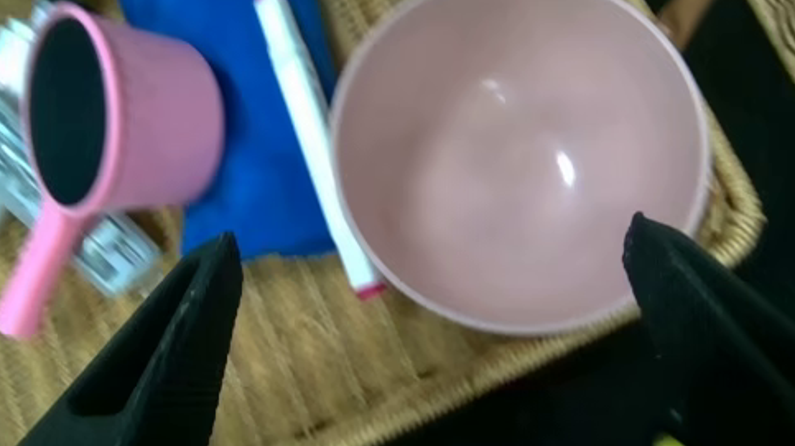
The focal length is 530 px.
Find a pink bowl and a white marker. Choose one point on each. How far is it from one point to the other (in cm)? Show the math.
Pink bowl: at (519, 122), depth ≈ 26.3 cm
White marker: at (288, 53), depth ≈ 24.4 cm
Difference in the image plane ≈ 11.4 cm
Depth difference = 26.3 - 24.4 = 1.9 cm
Distance = √(difference in the image plane² + depth difference²) = √(11.4² + 1.9²) = 11.6 cm
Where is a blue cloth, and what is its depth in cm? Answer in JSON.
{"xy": [186, 0], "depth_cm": 26.2}
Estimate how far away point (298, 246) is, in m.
0.24
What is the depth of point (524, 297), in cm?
22.7
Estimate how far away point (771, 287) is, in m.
0.27
